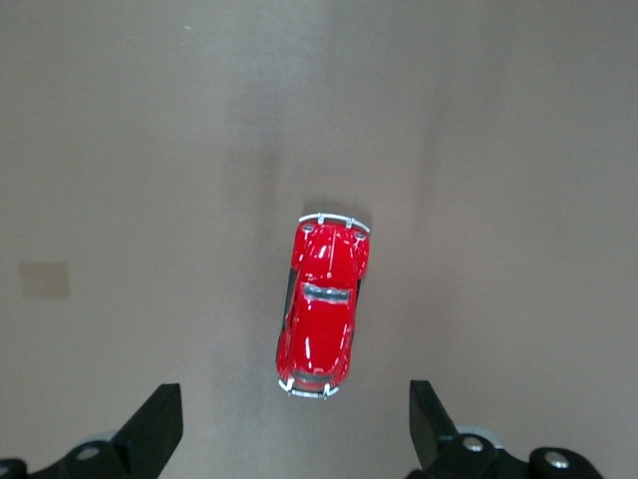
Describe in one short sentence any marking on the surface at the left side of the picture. There is a faint brownish patch on the grey surface.
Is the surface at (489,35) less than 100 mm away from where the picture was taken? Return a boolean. false
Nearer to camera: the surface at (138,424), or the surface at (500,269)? Of the surface at (138,424) and the surface at (500,269), the camera is closer to the surface at (138,424).
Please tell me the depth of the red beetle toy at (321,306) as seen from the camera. From the viewpoint of this photo, the red beetle toy at (321,306) is 219 mm away.
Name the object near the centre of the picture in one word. Car
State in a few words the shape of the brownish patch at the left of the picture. Roughly square
